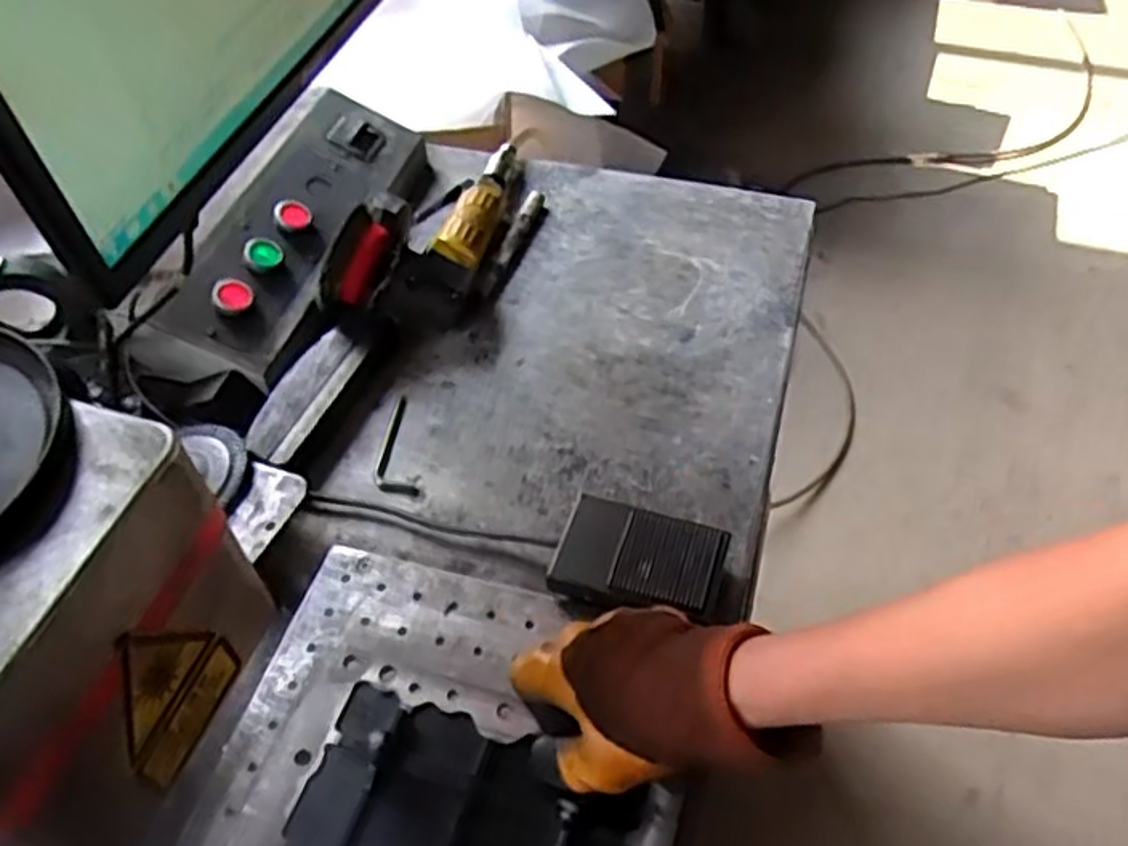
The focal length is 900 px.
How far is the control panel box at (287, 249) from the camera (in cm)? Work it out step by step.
Edges: (375, 112), (179, 381)
Real size ≈ 27.8 cm
Size in the image = sqrt((375 - 179)^2 + (381 - 112)^2) = 333 px
Depth = focal length * real size / size in the image = 900 * 27.8 / 333 = 75.1 cm
